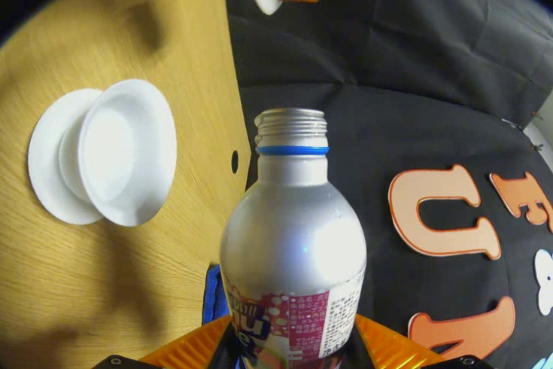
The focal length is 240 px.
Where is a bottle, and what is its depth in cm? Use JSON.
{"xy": [293, 241], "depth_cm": 8.1}
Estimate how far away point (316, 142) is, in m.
0.09
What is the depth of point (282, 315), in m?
0.08
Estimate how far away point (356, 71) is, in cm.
62.6
